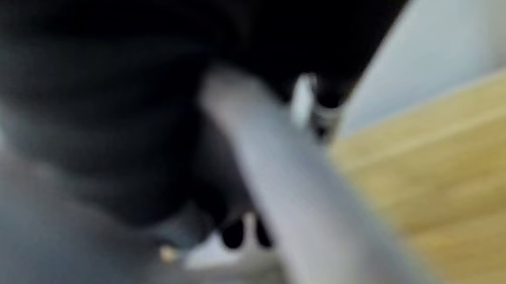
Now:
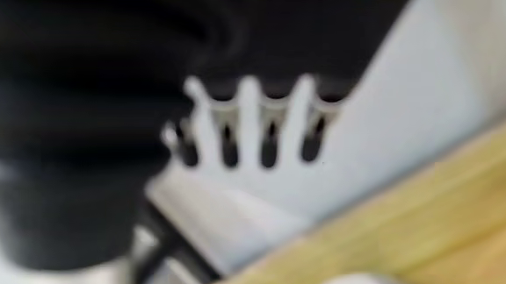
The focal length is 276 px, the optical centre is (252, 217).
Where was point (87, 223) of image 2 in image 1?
on the gripper
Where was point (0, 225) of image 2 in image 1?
moved
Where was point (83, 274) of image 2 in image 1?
moved
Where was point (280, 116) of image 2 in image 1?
moved
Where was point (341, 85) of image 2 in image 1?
on the gripper
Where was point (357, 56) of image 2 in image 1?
on the gripper
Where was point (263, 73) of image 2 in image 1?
on the gripper
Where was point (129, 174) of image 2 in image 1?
on the gripper
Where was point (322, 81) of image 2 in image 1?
on the gripper
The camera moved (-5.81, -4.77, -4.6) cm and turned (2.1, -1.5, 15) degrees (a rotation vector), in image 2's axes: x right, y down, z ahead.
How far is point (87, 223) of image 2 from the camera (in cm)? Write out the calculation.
In image 1: it moves with the camera, so can't triangulate
Depth by eye ≈ 6.4 cm
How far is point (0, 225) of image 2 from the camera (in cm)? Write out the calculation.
In image 1: it moved, so can't triangulate
Depth by eye ≈ 6.0 cm
